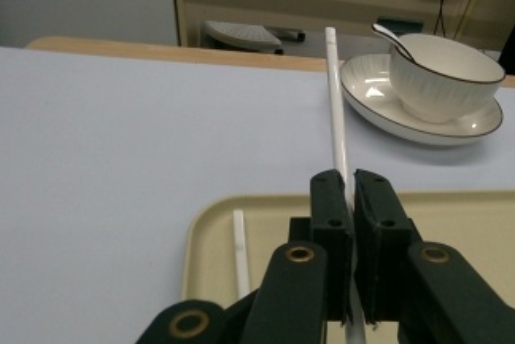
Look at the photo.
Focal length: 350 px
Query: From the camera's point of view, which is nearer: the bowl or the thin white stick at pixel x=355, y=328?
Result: thin white stick
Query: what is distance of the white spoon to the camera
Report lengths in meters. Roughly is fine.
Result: 0.32
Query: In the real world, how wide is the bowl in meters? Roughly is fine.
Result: 0.10
